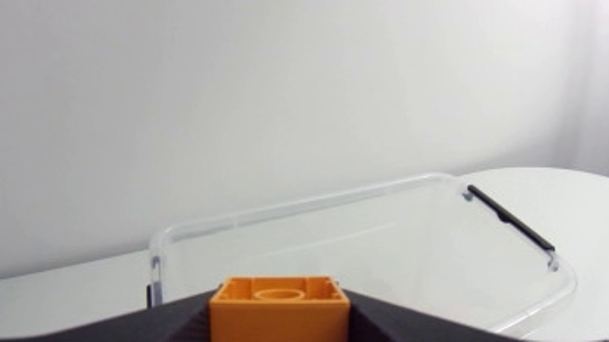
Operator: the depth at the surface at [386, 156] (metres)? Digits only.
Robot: 0.679
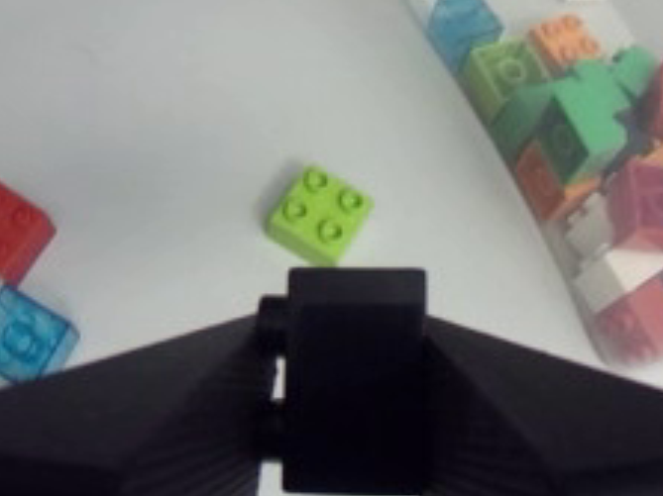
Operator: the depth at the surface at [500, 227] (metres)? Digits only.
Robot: 0.300
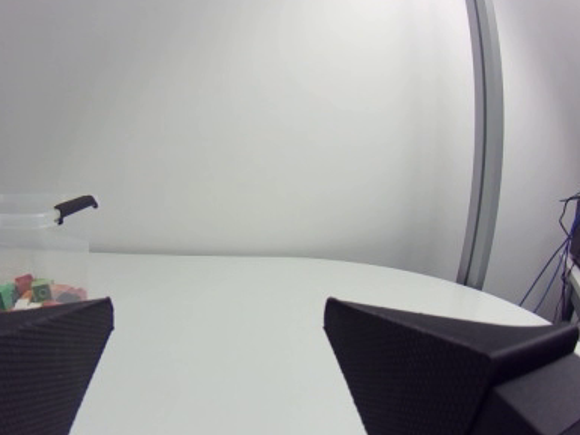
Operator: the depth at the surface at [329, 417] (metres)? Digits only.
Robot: 0.302
